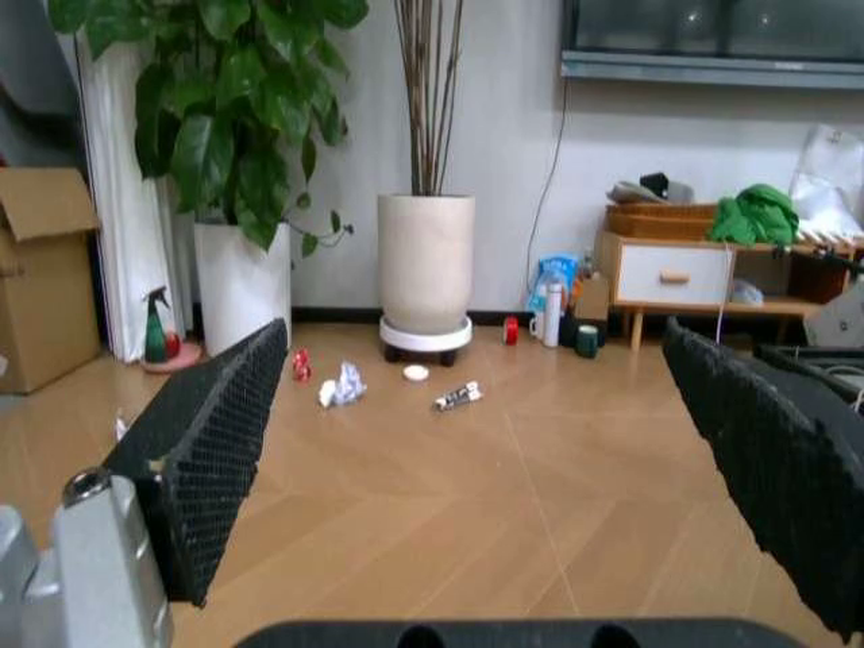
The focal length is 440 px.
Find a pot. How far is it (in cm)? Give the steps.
Position in the image: (424, 232)
Opposite edges: (380, 265), (471, 265)
Apparent size = 471 - 380 = 91 px
Actual size ~ 36.2 cm
Depth = focal length * actual size / apparent size = 440 * 36.2 / 91 = 175.0 cm
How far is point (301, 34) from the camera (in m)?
1.457
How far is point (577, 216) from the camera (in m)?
2.141
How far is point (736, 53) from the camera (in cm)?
192.3
